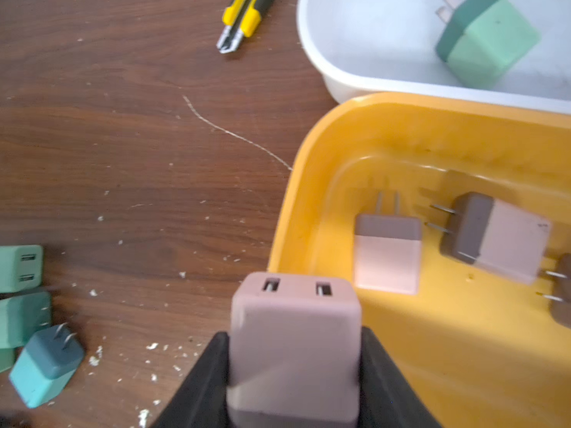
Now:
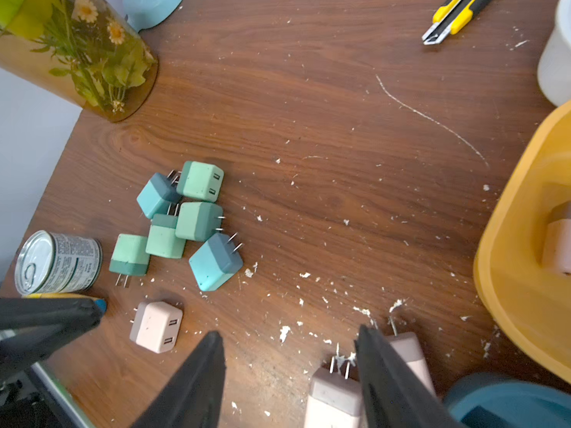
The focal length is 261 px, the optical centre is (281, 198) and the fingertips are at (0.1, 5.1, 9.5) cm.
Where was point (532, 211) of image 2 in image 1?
[347, 221]
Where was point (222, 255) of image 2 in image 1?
[44, 360]
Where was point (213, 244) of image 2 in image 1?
[32, 349]
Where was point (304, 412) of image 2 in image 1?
out of view
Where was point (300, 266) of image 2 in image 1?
[146, 338]
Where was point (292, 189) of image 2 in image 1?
[122, 249]
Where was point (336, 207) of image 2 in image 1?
[170, 260]
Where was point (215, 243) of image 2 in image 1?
[33, 347]
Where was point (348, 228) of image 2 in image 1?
[186, 281]
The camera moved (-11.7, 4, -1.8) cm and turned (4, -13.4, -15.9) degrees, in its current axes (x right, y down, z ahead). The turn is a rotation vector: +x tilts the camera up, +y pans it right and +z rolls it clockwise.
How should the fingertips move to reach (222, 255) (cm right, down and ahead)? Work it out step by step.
In image 1: (44, 360)
Lens distortion: small
Corrected for the turn = (44, 360) rotated by (-4, 13.4, 15.9) degrees = (101, 300)
Parallax in x = 101 - 222 = -121 px
Pixels from centre = 101 - 281 = -180 px
Depth = (focal length * move right - pixels from centre * move ahead) / parallax = (261 * (-11.7) - (-180) * (-1.8)) / (-121) = (-3053.7 - 324) / (-121) = -3377.7 / (-121) = 27.9 cm
Right of the camera ≈ -6.3 cm
Down from the camera ≈ 5.8 cm
Offset = (right, down, depth) - fingertips = (-6.3, 5.8, 27.9) - (0.1, 5.1, 9.5) = (-6.4, 0.7, 18.4) cm
Between the fingers? no
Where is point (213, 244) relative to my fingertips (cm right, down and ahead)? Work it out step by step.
In image 1: (32, 349)
Lens distortion: small
Corrected for the turn = (32, 349) rotated by (-4, 13.4, 15.9) degrees = (96, 288)
Parallax in x = 96 - 213 = -117 px
Pixels from centre = 96 - 281 = -185 px
Depth = (focal length * move right - pixels from centre * move ahead) / parallax = (261 * (-11.7) - (-185) * (-1.8)) / (-117) = (-3053.7 - 333) / (-117) = -3386.7 / (-117) = 28.9 cm
Right of the camera ≈ -7.5 cm
Down from the camera ≈ 4.8 cm
Offset = (right, down, depth) - fingertips = (-7.5, 4.8, 28.9) - (0.1, 5.1, 9.5) = (-7.6, -0.3, 19.4) cm
Between the fingers? no
